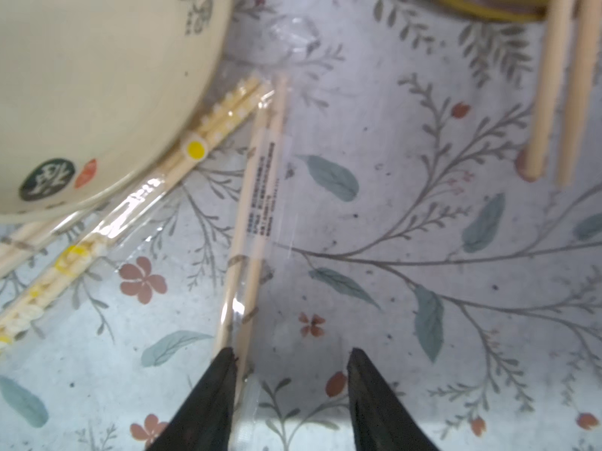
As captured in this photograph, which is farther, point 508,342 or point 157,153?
point 508,342

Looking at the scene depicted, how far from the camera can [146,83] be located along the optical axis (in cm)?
8.5

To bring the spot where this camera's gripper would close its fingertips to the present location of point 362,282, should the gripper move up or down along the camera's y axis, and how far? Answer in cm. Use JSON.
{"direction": "up", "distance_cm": 2.8}

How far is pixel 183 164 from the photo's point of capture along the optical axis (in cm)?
9.2

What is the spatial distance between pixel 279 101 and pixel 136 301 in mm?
93

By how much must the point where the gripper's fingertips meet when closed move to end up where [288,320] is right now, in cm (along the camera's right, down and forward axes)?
(-0.2, -1.3, 0.6)

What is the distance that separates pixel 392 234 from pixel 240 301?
0.065 m

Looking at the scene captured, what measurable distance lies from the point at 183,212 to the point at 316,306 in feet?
0.206

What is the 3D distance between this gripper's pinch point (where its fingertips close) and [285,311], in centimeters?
1.8

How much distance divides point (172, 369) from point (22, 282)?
0.227ft

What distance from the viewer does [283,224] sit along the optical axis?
3.84 inches

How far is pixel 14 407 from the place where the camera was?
10.4cm

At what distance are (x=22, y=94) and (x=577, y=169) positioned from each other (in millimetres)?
206

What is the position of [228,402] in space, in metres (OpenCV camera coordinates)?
(-0.026, 0.058, 0.089)

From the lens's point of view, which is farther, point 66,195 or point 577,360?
point 577,360

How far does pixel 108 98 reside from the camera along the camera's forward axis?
8.7 centimetres

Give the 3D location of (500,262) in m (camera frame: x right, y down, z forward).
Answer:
(0.077, 0.013, 0.101)

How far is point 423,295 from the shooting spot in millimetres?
102

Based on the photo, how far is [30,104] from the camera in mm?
87

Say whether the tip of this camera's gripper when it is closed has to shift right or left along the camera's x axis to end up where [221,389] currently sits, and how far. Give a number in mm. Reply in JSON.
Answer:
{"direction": "left", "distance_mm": 22}

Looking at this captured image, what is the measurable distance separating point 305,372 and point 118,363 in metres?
0.078

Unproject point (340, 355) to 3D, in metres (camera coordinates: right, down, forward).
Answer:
(0.016, 0.050, 0.105)

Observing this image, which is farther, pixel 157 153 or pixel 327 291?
pixel 327 291

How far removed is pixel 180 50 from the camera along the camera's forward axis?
8.2 centimetres

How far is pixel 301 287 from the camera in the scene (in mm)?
101
